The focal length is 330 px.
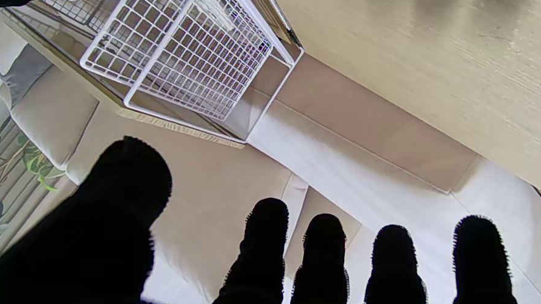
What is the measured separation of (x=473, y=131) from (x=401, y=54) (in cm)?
11.4

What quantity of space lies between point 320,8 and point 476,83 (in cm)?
13.7

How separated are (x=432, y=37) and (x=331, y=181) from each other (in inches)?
11.53

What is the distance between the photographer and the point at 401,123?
445mm

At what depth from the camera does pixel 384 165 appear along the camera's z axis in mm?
455

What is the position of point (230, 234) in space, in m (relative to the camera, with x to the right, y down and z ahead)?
(-0.060, 0.126, 0.513)

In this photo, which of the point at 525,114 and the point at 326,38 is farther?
the point at 326,38

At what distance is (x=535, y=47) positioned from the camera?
0.157 meters

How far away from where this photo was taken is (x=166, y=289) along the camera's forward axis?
0.521 meters

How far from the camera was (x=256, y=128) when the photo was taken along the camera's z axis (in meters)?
0.514

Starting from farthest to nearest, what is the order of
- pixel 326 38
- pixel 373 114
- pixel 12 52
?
pixel 12 52 > pixel 373 114 > pixel 326 38

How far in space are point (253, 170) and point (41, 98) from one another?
428 mm

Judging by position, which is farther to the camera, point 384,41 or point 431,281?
point 431,281

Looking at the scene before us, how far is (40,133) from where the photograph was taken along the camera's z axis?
59.0 cm

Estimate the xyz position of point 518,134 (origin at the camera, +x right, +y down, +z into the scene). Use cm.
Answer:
(19.5, -1.4, 25.1)

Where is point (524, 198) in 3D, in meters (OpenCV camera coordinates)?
(0.327, 0.060, 0.412)

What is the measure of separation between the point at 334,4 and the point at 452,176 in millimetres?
294

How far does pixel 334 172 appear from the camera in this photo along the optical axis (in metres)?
0.476

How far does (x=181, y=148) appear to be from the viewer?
0.557 m

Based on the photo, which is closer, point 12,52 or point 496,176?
point 496,176

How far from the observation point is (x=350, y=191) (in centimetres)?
46.9

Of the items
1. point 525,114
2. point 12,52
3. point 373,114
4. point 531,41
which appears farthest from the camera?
point 12,52

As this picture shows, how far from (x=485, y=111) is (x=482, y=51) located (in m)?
0.085
